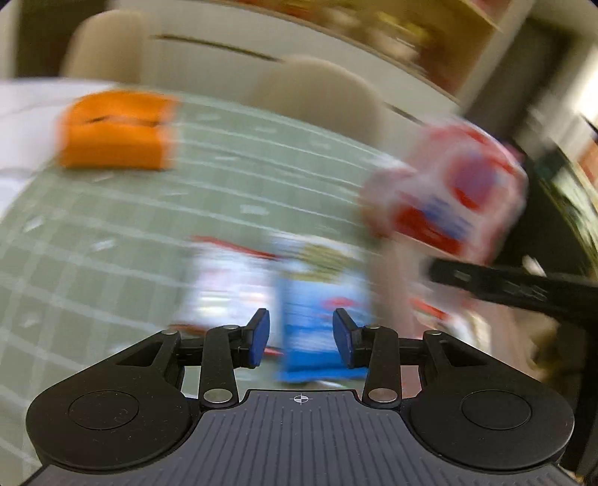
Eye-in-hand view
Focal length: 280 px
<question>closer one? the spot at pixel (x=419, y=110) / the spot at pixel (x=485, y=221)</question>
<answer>the spot at pixel (x=485, y=221)</answer>
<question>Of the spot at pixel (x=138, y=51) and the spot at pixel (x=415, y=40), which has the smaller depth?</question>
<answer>the spot at pixel (x=138, y=51)</answer>
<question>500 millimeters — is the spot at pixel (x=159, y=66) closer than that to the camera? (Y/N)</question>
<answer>N</answer>
